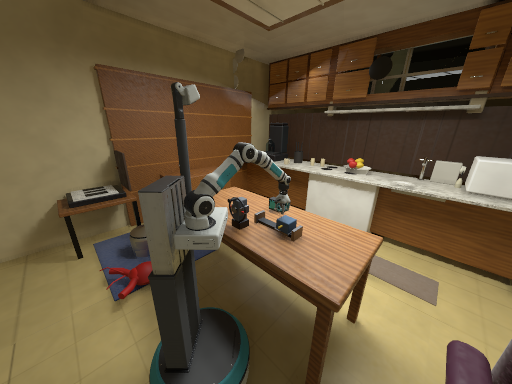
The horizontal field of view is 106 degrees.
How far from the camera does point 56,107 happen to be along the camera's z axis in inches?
90.44

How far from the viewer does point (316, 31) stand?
2882 mm

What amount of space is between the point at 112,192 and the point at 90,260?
86.0 centimetres

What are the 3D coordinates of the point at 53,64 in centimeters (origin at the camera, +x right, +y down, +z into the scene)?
(-231.4, -145.7, 220.3)

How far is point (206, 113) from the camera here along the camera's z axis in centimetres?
358.7

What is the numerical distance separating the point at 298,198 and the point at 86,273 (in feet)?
10.549

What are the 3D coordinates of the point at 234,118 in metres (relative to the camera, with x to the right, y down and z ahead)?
(-0.453, -1.549, 4.061)

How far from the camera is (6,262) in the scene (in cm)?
228.4

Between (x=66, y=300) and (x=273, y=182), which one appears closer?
(x=66, y=300)

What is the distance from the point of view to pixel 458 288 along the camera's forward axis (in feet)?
6.641

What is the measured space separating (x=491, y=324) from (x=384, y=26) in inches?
142.68

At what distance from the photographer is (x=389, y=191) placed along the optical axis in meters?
2.627

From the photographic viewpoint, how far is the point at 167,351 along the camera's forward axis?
3.418 ft

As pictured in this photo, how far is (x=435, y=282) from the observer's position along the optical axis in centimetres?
208.7

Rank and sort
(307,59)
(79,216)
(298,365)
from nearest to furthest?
(298,365), (79,216), (307,59)

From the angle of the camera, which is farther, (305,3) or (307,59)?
(307,59)

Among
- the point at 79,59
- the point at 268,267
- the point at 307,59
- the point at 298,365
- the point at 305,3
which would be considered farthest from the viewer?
the point at 307,59

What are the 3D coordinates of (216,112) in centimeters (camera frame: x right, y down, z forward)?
(-76.4, -153.8, 372.9)

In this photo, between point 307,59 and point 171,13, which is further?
point 307,59

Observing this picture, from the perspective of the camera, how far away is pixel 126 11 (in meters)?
2.453

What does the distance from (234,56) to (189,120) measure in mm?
1655

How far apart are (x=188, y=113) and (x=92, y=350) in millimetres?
3183

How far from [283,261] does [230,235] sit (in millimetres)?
441
